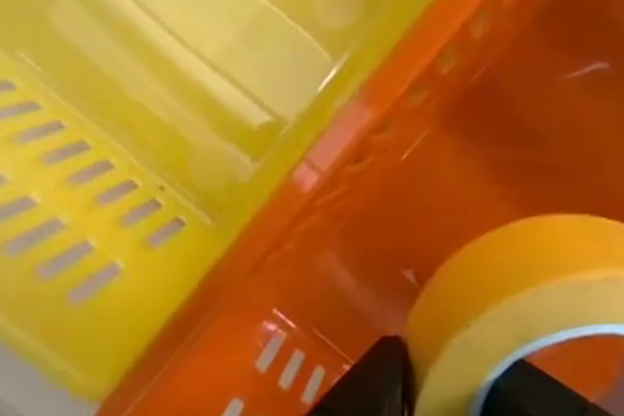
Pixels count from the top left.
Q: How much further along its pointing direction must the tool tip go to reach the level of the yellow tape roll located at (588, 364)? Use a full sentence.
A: Looking down the gripper's axis, the fingertips are behind the yellow tape roll located at (588, 364) by 2.7 cm.
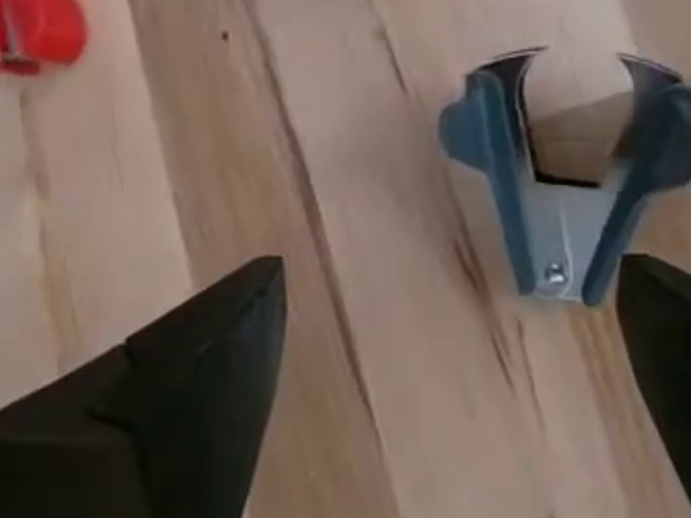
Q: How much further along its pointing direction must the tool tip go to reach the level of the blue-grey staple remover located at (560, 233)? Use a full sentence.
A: Looking down the gripper's axis, the fingertips are behind the blue-grey staple remover located at (560, 233) by 3.7 cm.
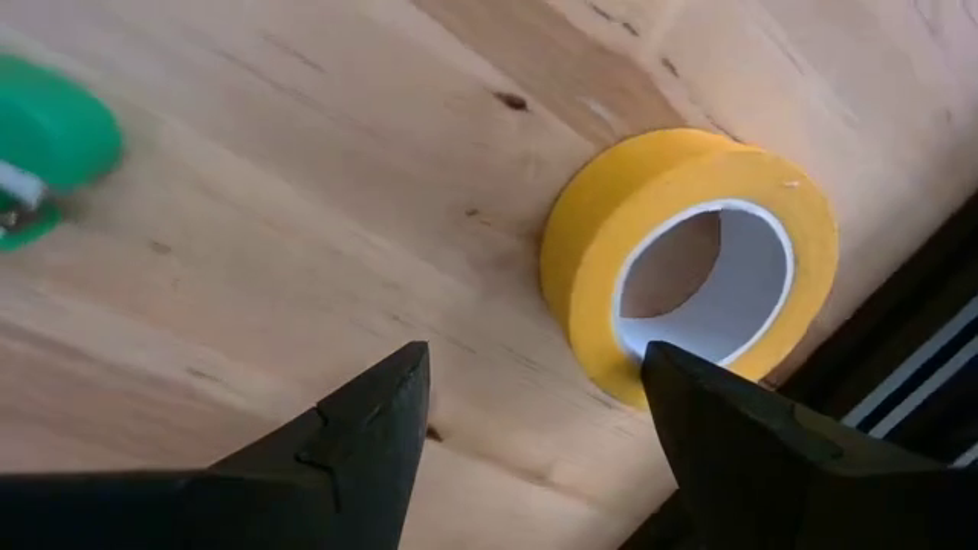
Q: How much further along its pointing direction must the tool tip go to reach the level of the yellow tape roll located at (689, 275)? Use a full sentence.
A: Looking down the gripper's axis, the fingertips are behind the yellow tape roll located at (689, 275) by 2.9 cm.
